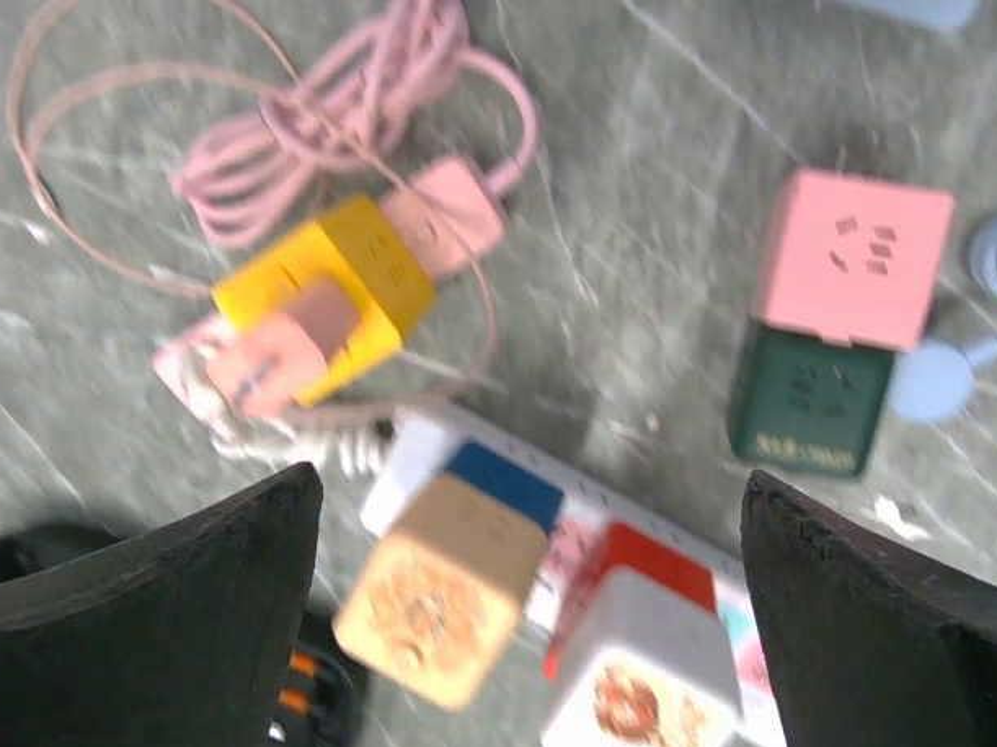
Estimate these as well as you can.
### To approach the socket block at [808, 395] from the side facing the plug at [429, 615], do I come in from the right or left, in the camera view?
Left.

### To widen the gap between the socket block at [808, 395] and the plug, which way in the picture should the socket block at [808, 395] be slid, left or right?
Right.

